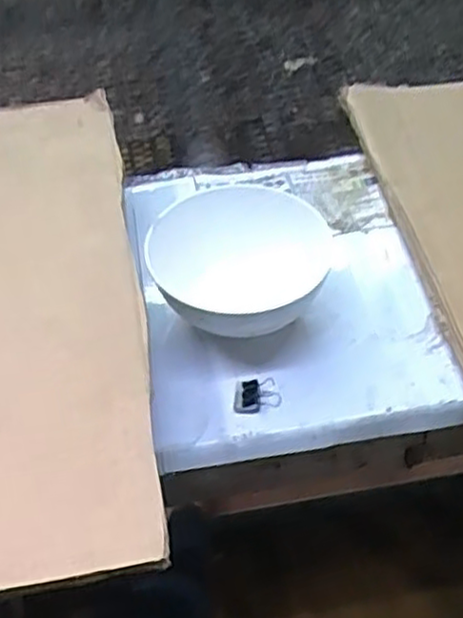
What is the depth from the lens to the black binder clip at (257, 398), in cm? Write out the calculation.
Edge pixels: (234, 398), (282, 398)
True span parallel to the image plane ≈ 3.1 cm
Span in the image = 282 − 234 = 48 px
Focal length ≈ 730 px
Distance = focal length × true span / span in the image = 730 × 3.1 / 48 = 47.1 cm
